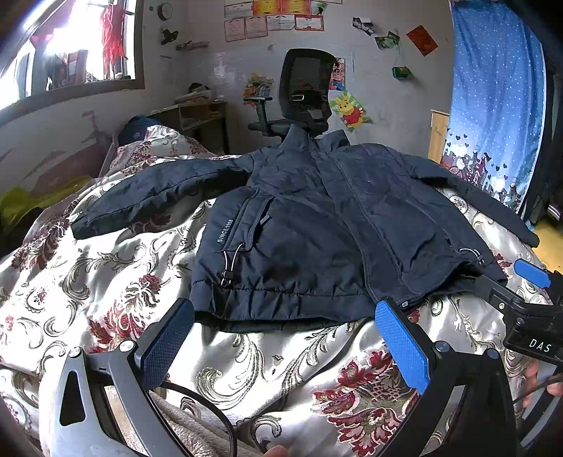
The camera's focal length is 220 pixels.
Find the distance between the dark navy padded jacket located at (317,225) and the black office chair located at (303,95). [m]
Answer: 1.193
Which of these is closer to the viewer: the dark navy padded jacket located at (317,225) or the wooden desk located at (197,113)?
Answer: dark navy padded jacket
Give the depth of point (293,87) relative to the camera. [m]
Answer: 1.024
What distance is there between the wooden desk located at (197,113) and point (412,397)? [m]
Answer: 1.597
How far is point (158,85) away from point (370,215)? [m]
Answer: 1.736
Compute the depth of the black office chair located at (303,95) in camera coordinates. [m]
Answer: 1.086
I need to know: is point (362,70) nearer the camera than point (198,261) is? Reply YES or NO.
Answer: NO
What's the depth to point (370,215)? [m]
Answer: 0.326
